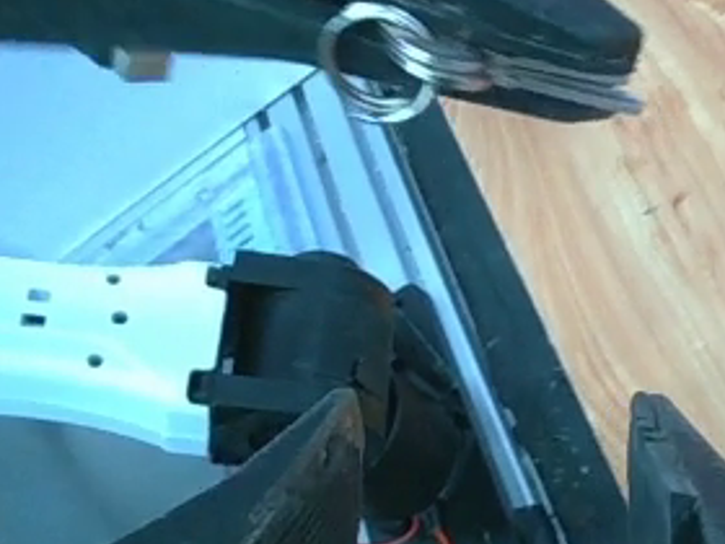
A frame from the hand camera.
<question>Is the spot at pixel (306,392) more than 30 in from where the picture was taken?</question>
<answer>no</answer>
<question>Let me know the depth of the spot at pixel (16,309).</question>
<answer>42.9 cm</answer>
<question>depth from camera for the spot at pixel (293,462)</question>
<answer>11.8 cm</answer>
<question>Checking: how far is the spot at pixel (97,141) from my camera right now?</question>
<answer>75.1 cm</answer>
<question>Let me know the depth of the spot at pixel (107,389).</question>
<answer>42.0 cm</answer>
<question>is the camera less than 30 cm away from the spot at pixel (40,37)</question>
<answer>yes</answer>
